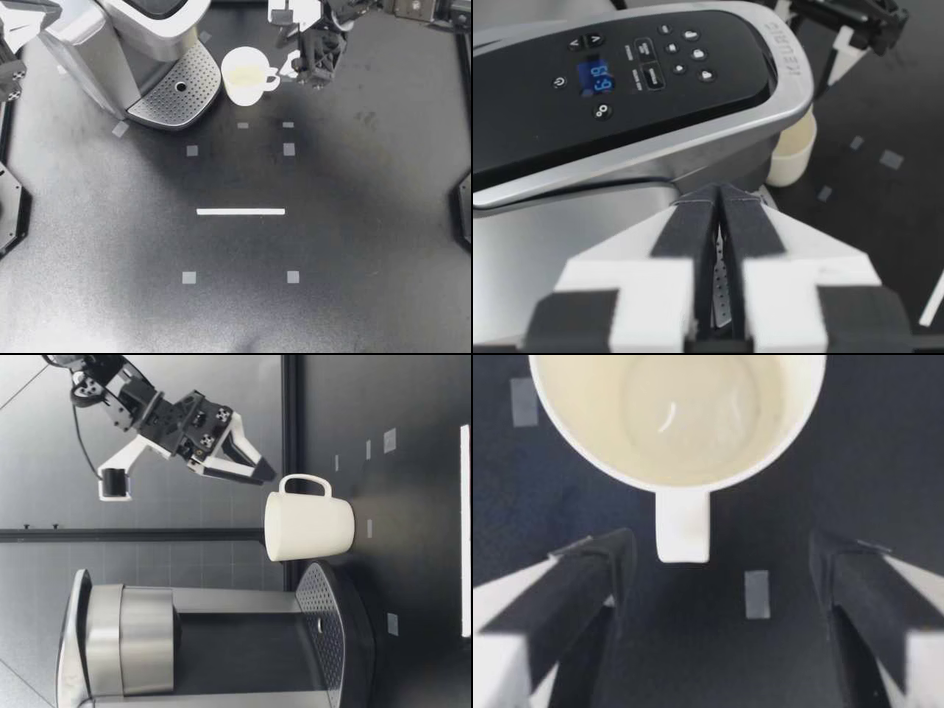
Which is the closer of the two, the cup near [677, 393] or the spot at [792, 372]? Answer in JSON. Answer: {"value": "spot at [792, 372]"}
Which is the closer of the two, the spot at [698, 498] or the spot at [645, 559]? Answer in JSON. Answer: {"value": "spot at [698, 498]"}
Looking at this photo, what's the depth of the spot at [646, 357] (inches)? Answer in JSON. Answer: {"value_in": 9.8}
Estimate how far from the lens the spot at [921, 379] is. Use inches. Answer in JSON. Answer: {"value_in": 9.9}
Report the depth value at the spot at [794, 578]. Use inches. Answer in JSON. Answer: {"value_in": 10.0}
